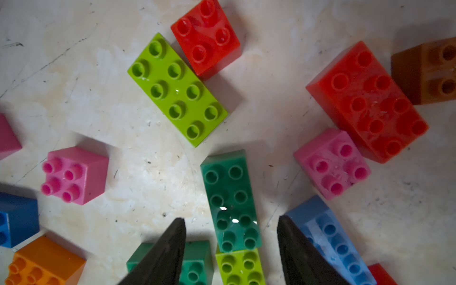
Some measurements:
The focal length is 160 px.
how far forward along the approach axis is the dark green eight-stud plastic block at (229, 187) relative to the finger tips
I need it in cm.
~1.8 cm

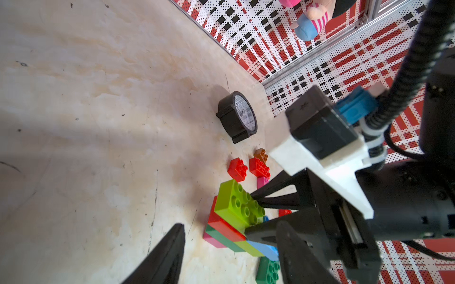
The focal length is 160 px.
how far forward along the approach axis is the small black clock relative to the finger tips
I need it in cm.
~25.4 cm

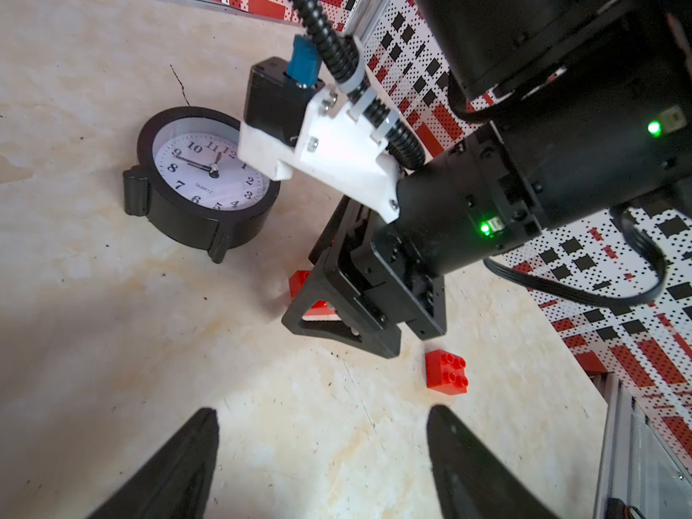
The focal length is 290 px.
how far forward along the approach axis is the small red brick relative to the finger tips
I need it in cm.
~13.4 cm

